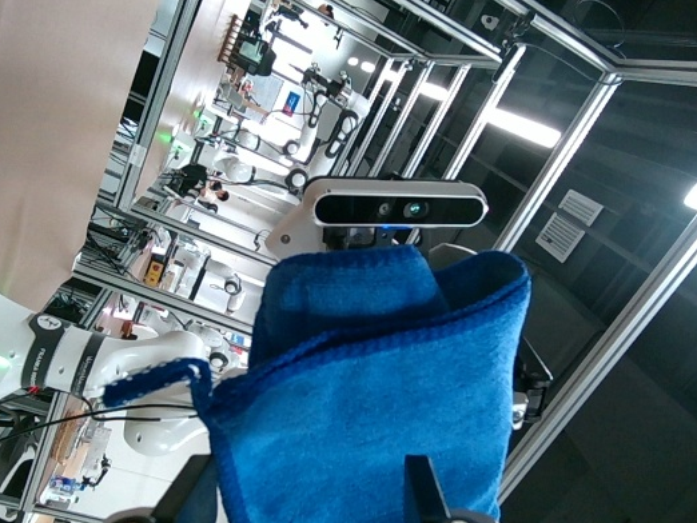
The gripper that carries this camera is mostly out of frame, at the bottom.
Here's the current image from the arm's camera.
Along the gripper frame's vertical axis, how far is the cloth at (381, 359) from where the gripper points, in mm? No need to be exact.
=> Up by 45 mm.
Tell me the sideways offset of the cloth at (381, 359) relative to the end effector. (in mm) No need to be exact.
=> Right by 23 mm.
